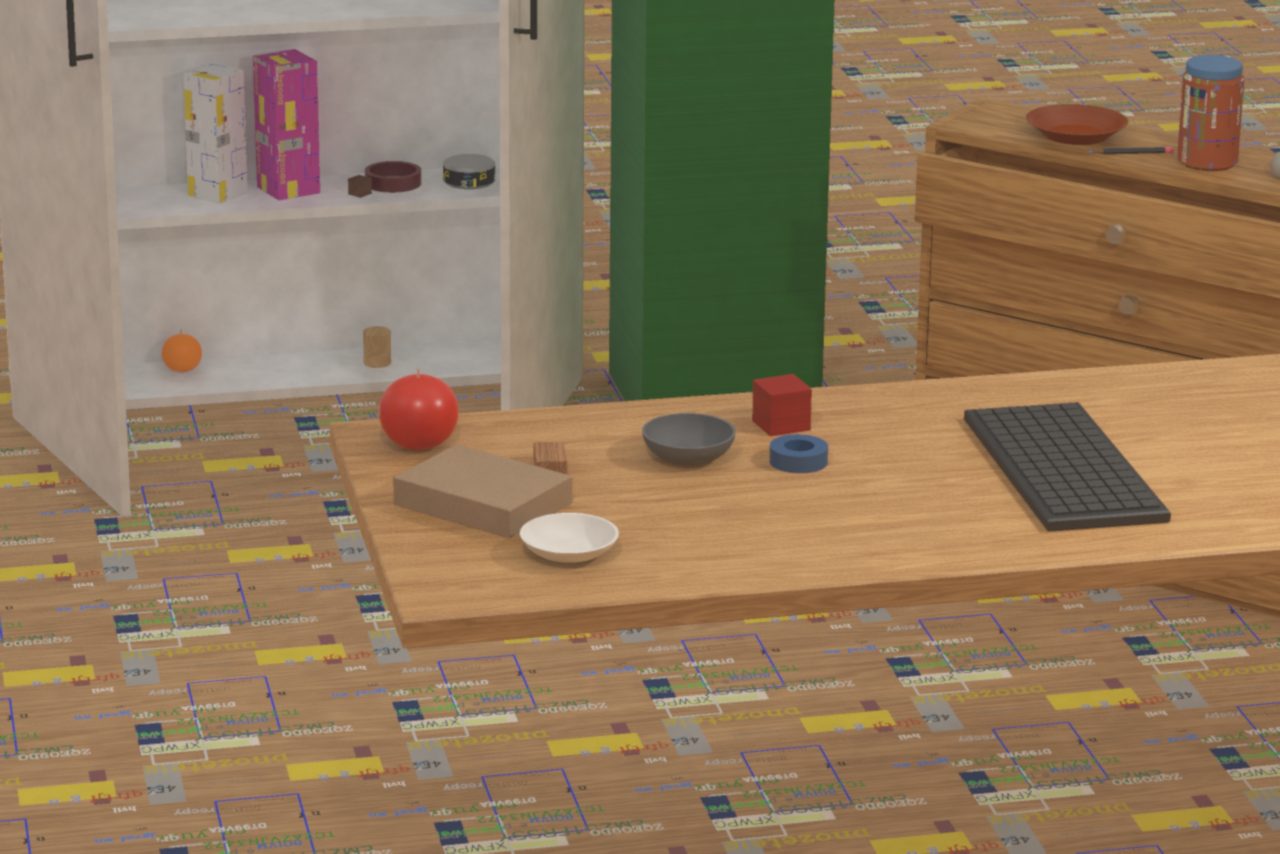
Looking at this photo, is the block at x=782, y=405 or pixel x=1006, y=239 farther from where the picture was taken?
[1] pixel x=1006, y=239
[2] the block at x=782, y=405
[1] pixel x=1006, y=239
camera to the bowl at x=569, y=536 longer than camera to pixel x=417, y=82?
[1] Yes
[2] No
[2] No
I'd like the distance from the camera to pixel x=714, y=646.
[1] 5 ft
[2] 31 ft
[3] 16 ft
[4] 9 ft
[3] 16 ft
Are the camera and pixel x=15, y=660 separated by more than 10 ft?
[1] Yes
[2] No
[1] Yes
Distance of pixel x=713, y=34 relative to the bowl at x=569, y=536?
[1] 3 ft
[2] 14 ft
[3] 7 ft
[3] 7 ft
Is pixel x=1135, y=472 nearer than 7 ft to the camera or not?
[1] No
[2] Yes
[1] No
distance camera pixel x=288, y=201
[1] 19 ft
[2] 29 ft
[1] 19 ft
